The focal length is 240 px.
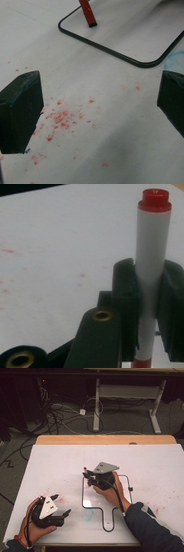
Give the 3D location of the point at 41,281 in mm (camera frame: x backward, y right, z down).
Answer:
(-216, -43, 5)

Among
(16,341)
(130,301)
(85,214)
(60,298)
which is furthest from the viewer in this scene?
(85,214)

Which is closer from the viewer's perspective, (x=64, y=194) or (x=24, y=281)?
(x=24, y=281)

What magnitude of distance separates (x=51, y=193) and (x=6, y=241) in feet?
0.395

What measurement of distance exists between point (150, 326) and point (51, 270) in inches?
5.78

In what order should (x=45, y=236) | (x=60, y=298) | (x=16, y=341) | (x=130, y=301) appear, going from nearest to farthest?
(x=130, y=301) < (x=16, y=341) < (x=60, y=298) < (x=45, y=236)

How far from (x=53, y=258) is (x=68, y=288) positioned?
0.045m

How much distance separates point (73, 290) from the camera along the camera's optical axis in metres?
0.208

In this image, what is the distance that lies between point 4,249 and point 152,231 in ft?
0.669

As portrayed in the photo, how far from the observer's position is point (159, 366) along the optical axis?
152mm

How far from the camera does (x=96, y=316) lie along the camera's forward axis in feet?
0.241

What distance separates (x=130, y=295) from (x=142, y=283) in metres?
0.014

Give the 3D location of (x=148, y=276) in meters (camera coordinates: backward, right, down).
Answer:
(-0.086, 0.021, 0.000)

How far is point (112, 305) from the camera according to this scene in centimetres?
7.8

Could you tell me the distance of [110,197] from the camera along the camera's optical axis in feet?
1.107

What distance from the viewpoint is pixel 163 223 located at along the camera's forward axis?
7.6cm

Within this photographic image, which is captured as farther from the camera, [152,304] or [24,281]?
[24,281]

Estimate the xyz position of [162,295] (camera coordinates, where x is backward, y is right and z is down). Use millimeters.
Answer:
(-87, 27, 7)

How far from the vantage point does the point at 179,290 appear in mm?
76

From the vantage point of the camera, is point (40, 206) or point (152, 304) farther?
point (40, 206)

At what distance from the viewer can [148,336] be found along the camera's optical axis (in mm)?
98

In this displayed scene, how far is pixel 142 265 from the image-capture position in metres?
0.085
